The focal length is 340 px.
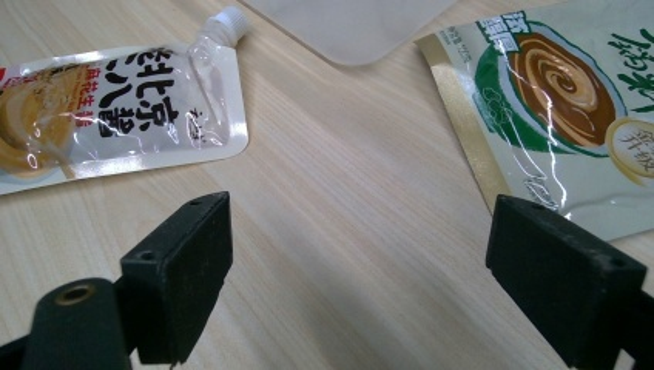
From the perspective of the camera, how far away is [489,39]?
15.7 cm

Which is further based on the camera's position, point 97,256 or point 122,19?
point 122,19

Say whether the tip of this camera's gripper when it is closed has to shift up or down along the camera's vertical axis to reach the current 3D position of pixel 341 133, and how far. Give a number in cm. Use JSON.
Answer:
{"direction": "up", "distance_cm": 3.1}

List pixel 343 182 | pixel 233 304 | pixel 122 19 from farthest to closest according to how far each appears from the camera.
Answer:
pixel 122 19 > pixel 343 182 > pixel 233 304

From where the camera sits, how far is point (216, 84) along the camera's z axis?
0.575 ft

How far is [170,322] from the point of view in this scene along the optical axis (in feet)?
0.207

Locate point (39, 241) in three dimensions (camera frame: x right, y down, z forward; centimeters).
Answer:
(-13.0, 2.6, 15.1)

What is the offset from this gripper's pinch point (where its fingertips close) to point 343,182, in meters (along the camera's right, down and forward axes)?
(-0.002, -0.008, 0.035)

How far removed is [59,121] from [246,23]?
0.110m

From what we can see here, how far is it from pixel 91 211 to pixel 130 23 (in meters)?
0.142

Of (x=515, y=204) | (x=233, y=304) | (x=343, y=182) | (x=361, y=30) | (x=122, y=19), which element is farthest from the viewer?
(x=122, y=19)

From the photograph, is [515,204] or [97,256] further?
[97,256]

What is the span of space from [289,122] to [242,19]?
3.08 inches

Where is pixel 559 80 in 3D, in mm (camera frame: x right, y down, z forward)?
(102, -46, 147)

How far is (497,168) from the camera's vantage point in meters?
0.140

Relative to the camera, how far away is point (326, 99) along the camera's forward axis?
0.172 meters

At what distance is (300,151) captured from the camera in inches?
6.23

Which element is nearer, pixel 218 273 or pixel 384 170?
pixel 218 273

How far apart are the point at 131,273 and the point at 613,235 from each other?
15.4cm

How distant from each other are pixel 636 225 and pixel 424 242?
7.7 centimetres

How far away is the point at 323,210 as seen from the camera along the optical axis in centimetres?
14.2

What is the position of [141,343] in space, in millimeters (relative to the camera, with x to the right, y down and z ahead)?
(-36, 31, 64)

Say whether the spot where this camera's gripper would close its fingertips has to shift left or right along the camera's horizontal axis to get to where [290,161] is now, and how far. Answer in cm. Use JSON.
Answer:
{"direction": "left", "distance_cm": 2.6}

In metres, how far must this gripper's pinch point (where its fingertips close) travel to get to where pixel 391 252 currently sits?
0.031

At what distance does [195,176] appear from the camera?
15.9 cm

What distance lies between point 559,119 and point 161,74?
0.188m

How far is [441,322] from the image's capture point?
0.116 meters
